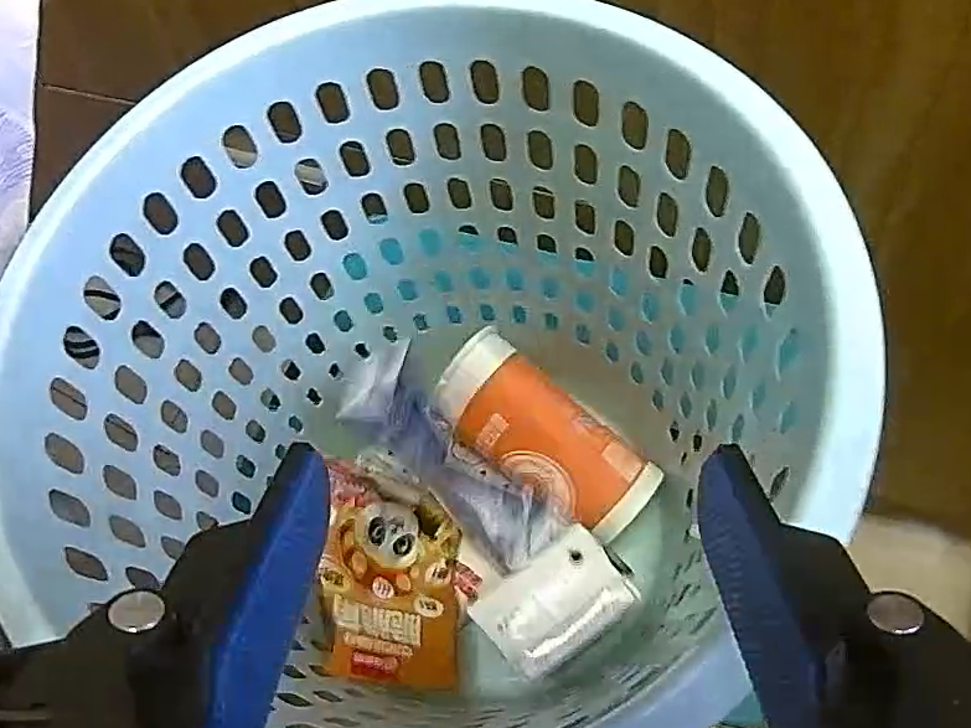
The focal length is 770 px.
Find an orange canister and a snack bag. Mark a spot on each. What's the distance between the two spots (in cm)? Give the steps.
Orange canister: at (505, 411), depth ≈ 36.0 cm
Snack bag: at (387, 556), depth ≈ 32.4 cm
Difference across the image ≈ 8.1 cm
Depth difference = 36.0 - 32.4 = 3.6 cm
Distance = √(difference across the image² + depth difference²) = √(8.1² + 3.6²) = 8.9 cm
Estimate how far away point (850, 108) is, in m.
0.35
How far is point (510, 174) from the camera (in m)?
0.32
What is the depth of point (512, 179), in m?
0.32
